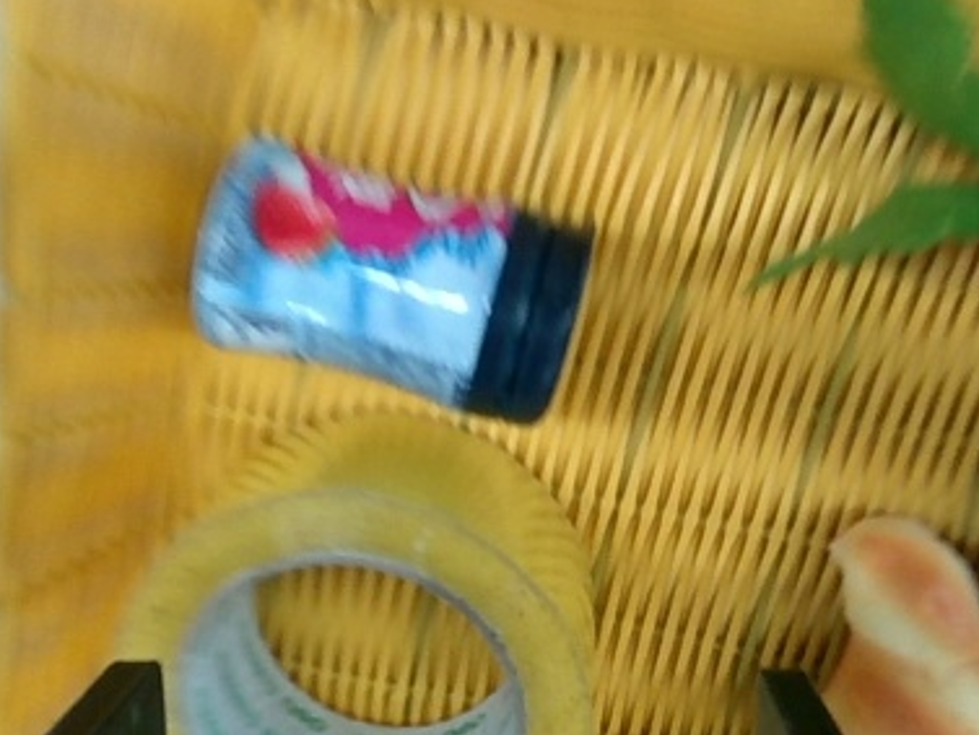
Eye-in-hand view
(1) In a left-right flipped copy of this picture, which side would the croissant be on relative to the tape, right or left?
Solution: left
(2) An arrow in the image starts at the croissant and ends at the tape. Ignoring vertical movement, which way does it point, right or left?
Solution: left
